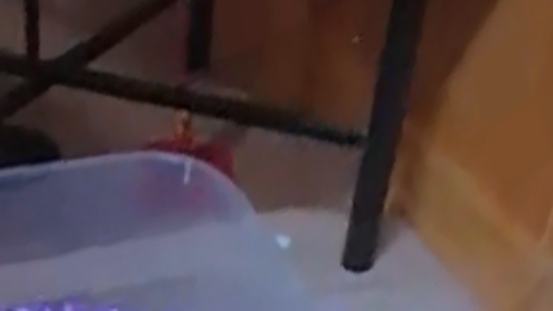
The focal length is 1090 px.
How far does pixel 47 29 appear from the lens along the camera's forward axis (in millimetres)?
1405

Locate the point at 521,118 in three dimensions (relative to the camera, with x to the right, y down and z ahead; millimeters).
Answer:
(260, -39, 1183)

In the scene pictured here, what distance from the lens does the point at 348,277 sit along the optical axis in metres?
1.345

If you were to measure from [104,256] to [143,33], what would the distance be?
0.368 meters

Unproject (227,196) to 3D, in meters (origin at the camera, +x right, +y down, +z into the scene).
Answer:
(-0.056, 0.047, 1.243)

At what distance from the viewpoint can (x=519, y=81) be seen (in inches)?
46.01

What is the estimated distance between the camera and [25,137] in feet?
4.677

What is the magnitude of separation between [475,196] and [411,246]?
0.338ft

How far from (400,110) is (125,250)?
37.7 centimetres

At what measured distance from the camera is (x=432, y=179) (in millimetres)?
1289

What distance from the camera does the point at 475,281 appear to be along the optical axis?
4.173 ft

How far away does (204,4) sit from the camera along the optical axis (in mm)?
1659

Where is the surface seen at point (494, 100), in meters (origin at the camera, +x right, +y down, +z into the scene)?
(0.236, -0.059, 1.206)

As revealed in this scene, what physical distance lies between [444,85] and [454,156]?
0.085 metres

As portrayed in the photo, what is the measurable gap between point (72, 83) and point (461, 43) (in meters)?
0.490

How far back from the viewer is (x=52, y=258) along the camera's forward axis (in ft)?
4.459

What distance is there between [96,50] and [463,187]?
1.784 ft

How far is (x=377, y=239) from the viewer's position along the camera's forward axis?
133.6 centimetres
